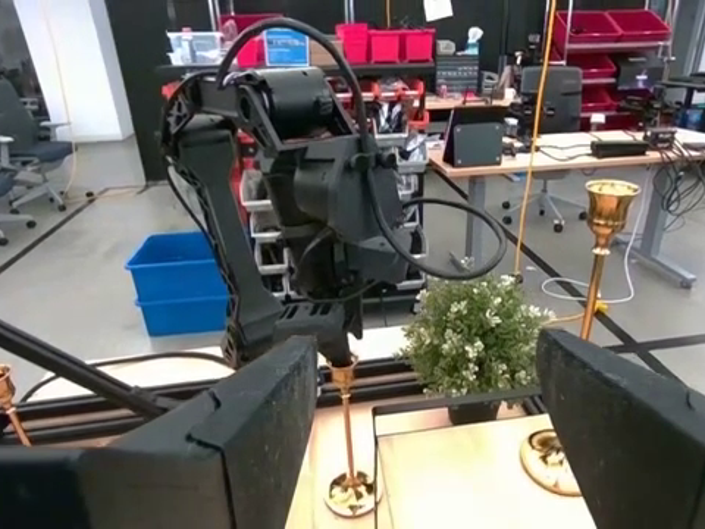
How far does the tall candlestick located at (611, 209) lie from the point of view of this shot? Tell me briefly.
Roughly 0.3 m.
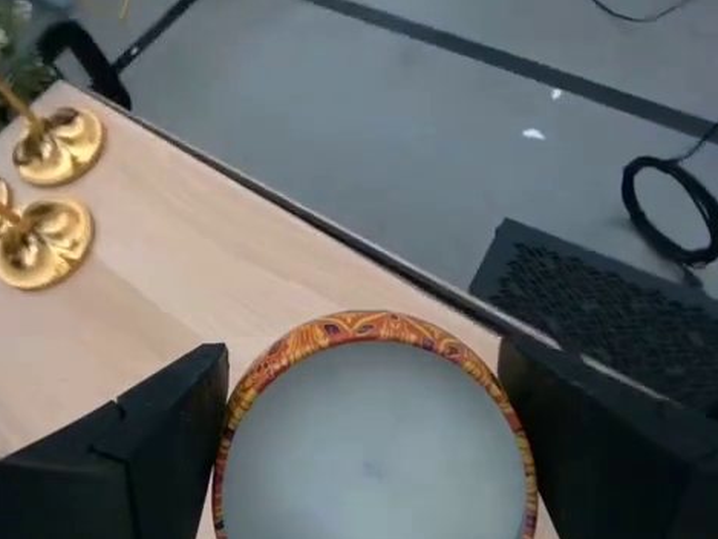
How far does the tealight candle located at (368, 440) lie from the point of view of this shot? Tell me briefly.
Roughly 0.1 m.
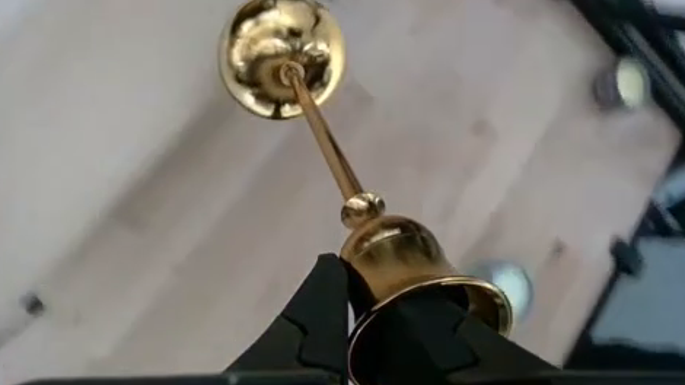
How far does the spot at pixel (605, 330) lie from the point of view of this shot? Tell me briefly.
Roughly 0.6 m.
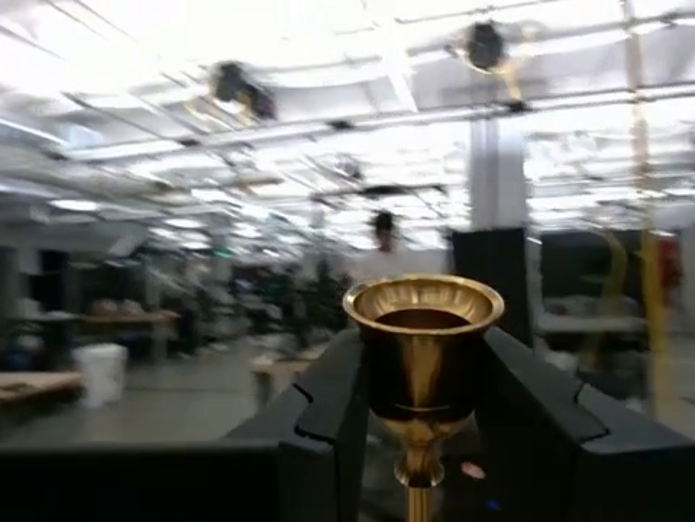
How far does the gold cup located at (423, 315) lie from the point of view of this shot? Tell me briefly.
Roughly 0.1 m.
